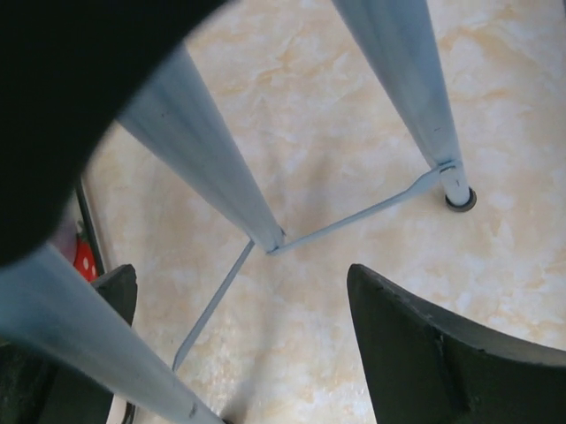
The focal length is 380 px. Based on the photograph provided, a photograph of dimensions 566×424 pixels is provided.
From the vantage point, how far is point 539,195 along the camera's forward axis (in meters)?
0.294

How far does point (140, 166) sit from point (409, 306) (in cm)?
27.9

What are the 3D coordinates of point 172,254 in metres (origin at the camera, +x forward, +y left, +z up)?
(0.304, 0.090, -0.035)

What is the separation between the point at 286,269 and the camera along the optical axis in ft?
0.969

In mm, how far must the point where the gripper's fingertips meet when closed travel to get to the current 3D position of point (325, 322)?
157

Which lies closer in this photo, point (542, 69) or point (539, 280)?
point (539, 280)

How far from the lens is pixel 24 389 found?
0.222 ft

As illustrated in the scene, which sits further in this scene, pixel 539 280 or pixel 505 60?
pixel 505 60

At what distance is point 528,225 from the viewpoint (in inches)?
11.40

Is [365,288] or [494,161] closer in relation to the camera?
[365,288]

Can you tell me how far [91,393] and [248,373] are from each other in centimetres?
19.9

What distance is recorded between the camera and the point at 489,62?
318 millimetres

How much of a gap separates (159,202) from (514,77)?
30.1 centimetres

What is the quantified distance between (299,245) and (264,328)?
0.068 m

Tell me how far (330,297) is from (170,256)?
0.427 feet

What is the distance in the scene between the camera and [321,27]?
0.337 meters

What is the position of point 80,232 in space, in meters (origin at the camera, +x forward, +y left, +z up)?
(0.307, 0.170, -0.017)

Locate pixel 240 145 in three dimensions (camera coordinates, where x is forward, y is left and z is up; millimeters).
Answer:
(319, 36, 56)

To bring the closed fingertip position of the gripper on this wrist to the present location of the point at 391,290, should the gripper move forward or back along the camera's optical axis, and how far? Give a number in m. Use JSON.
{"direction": "back", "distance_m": 0.037}

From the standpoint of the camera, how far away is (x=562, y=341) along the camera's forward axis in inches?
10.71

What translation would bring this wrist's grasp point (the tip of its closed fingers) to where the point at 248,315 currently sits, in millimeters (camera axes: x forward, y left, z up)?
(142, 10, -58)

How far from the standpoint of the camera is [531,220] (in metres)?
0.290

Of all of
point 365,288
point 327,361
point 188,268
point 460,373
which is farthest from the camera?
point 188,268

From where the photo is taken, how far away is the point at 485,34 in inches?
12.72

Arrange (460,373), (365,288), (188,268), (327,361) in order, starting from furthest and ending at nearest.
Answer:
(188,268)
(327,361)
(365,288)
(460,373)

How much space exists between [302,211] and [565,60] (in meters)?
0.235

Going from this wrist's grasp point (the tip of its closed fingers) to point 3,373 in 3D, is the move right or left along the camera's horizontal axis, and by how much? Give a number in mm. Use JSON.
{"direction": "left", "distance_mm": 32}
